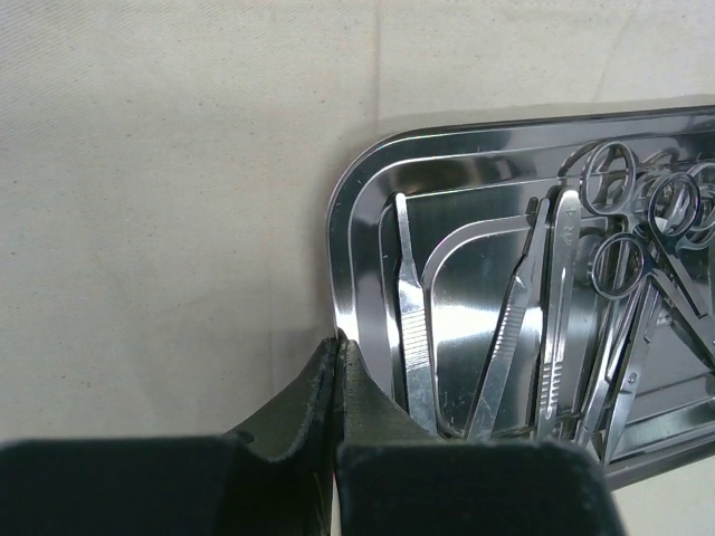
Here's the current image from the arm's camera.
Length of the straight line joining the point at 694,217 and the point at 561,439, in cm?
Roughly 10.8 centimeters in a straight line.
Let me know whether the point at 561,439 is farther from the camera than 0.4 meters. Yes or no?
No.
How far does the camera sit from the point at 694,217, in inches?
6.9 inches or so.
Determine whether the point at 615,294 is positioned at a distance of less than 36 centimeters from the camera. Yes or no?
Yes.
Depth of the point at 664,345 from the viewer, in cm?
Looks like 19.3 centimeters.
